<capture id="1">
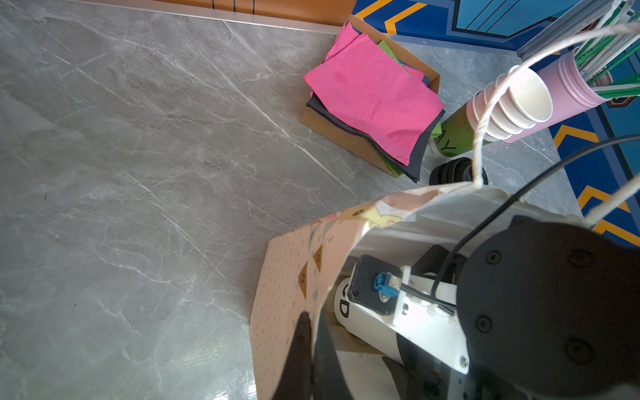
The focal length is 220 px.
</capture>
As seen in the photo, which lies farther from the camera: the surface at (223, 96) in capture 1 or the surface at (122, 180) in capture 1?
surface at (223, 96) in capture 1
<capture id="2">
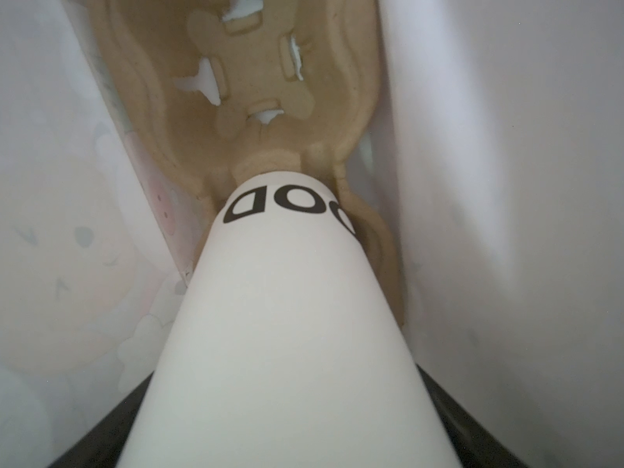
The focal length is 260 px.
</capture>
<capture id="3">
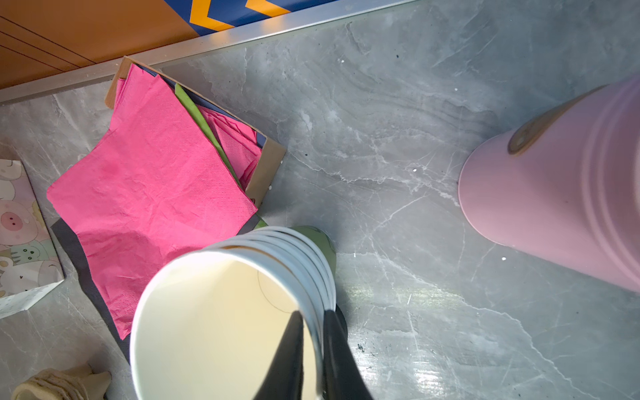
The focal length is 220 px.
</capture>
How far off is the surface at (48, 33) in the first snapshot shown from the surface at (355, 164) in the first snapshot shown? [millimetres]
487
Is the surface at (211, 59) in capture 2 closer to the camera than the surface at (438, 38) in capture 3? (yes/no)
yes
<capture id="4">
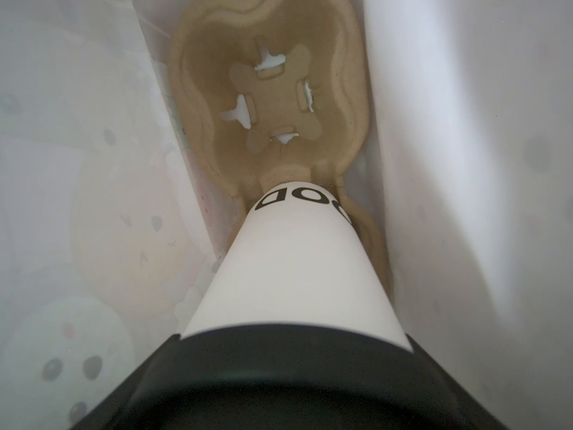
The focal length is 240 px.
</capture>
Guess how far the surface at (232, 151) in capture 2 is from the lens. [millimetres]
118
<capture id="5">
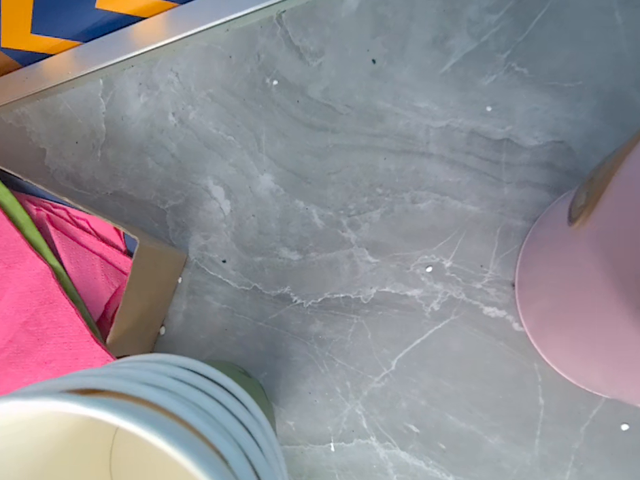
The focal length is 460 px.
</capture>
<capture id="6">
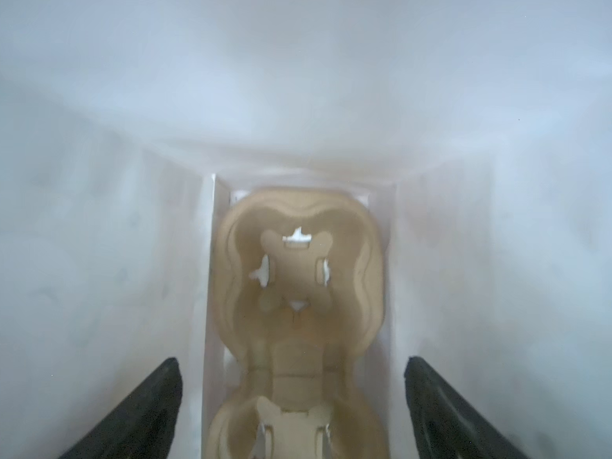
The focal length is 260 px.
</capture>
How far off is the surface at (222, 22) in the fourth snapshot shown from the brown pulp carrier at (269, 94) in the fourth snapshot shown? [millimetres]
43
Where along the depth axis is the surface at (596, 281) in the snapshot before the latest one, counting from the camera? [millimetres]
147
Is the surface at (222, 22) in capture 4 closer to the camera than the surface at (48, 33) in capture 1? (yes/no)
yes
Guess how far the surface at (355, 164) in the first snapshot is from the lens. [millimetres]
405
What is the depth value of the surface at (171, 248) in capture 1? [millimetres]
297
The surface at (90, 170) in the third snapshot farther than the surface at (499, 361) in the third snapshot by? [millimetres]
51
